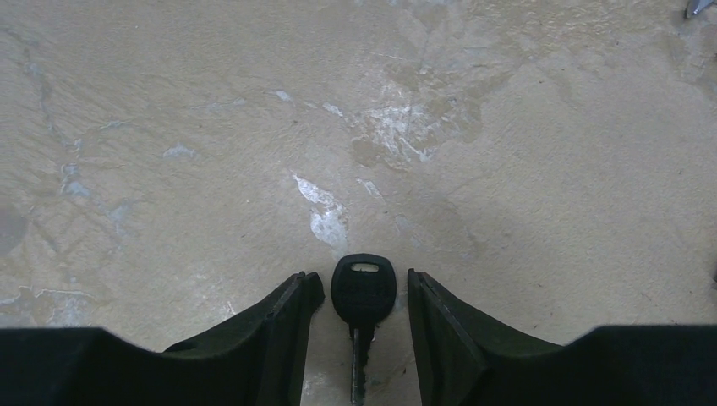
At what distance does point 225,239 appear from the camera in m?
0.156

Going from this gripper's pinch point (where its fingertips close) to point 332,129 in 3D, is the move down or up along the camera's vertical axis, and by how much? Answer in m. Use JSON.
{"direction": "up", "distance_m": 0.060}

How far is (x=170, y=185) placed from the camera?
0.517ft

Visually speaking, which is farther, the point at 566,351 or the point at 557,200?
the point at 557,200

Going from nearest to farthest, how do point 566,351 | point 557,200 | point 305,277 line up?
point 566,351 < point 305,277 < point 557,200

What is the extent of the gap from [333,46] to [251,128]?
5.1 centimetres

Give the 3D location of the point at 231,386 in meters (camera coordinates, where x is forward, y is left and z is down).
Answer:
(0.059, 0.022, 0.029)

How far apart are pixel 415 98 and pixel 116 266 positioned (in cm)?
14.8

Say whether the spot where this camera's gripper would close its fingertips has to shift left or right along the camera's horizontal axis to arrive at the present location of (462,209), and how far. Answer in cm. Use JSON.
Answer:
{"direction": "right", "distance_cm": 4.3}

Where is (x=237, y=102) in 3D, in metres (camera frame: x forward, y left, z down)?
(0.159, 0.056, -0.046)

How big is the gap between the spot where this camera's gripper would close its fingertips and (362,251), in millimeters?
10

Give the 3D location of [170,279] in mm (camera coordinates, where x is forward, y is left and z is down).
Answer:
(156, 83, 31)

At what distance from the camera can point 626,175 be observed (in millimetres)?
154

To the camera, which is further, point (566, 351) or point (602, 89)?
point (602, 89)

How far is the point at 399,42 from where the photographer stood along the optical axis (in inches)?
6.24

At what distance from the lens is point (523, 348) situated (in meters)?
0.066

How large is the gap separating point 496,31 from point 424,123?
0.052m

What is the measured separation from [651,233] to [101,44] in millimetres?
252

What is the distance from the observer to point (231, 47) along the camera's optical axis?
160 mm

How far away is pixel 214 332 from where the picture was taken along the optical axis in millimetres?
82

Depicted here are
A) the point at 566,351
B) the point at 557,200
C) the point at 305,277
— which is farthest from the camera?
the point at 557,200

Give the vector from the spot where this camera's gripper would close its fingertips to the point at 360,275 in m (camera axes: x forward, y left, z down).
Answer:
(0.001, 0.000, 0.001)

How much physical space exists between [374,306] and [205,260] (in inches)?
2.93

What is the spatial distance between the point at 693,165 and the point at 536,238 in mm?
74

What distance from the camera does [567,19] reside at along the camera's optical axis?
157mm

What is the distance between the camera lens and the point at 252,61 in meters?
0.159
